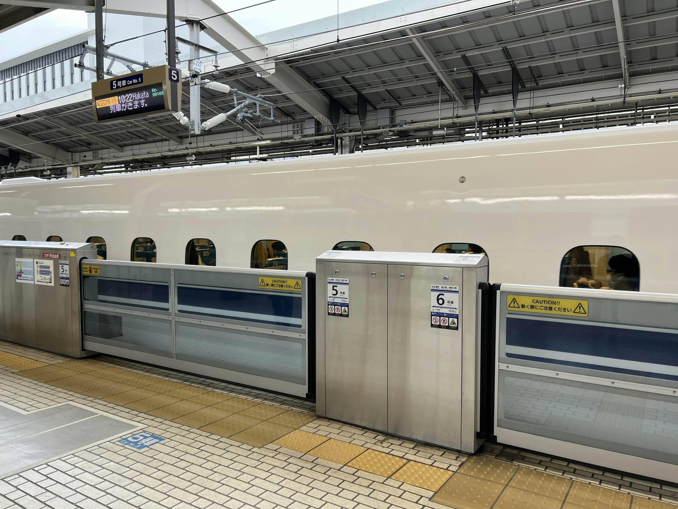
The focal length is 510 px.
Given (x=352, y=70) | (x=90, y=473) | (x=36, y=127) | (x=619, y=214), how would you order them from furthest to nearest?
(x=36, y=127), (x=352, y=70), (x=619, y=214), (x=90, y=473)

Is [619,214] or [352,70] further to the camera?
[352,70]

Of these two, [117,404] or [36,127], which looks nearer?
[117,404]

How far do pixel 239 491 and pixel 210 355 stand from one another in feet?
8.08

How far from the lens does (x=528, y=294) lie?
3.69 metres

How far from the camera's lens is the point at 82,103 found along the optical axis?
54.5 feet

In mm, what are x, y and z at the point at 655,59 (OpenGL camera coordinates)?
(6144, 3788, -9844)

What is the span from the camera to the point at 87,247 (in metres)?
6.86

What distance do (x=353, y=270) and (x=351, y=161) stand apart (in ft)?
7.27

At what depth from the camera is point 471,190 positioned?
5402mm

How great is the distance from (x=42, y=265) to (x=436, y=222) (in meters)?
5.45

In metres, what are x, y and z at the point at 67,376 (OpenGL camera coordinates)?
(-3.18, -1.43, -5.95)

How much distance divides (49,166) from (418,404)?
78.8 feet

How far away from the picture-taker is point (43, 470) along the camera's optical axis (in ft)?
11.8

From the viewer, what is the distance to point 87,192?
8.87 meters

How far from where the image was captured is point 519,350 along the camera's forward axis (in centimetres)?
372

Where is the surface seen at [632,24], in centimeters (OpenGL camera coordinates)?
(510, 399, -880)

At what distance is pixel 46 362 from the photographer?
6.57m

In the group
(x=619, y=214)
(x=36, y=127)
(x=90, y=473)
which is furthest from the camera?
(x=36, y=127)

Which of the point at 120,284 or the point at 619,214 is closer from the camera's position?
the point at 619,214

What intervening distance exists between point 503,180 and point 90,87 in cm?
1587

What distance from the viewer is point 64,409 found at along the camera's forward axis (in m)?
4.82

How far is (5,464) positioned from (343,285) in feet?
9.41
